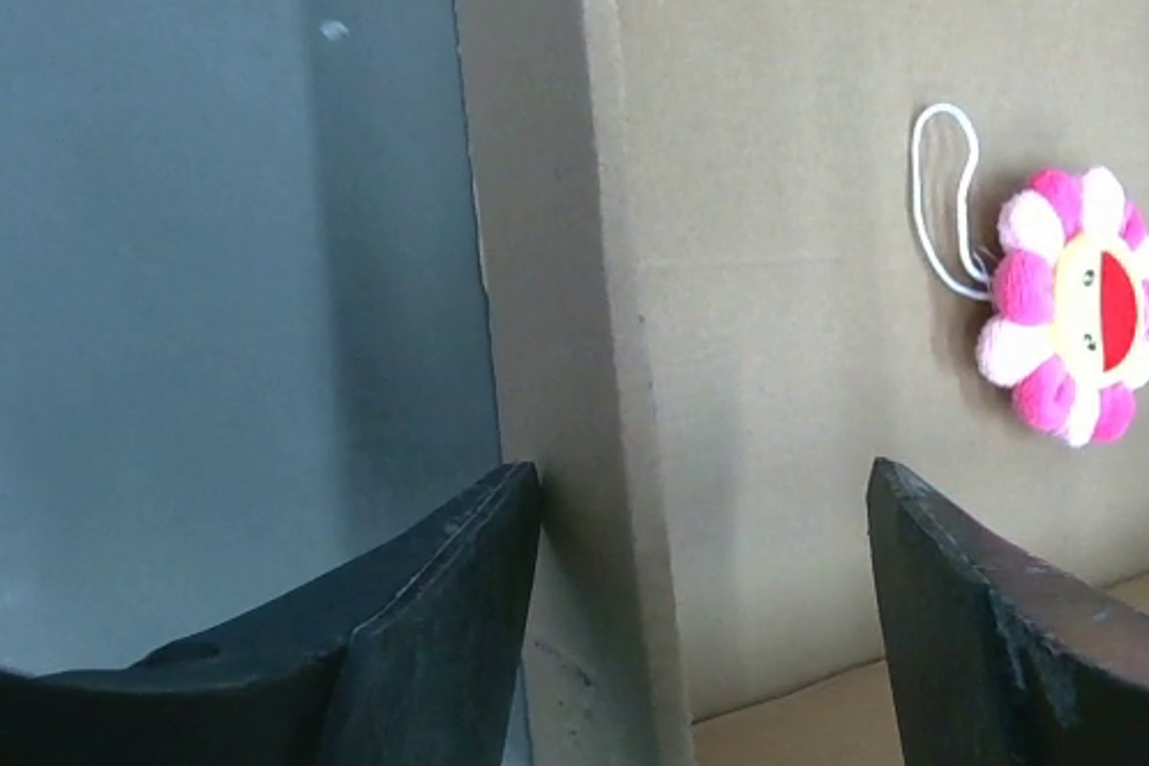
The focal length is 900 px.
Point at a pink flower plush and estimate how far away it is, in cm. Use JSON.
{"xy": [1080, 301], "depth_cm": 21.9}
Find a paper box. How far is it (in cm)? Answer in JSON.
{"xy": [716, 10], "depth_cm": 19.2}
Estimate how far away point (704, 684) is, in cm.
19.1
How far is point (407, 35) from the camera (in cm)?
16.4
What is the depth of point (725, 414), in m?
0.194
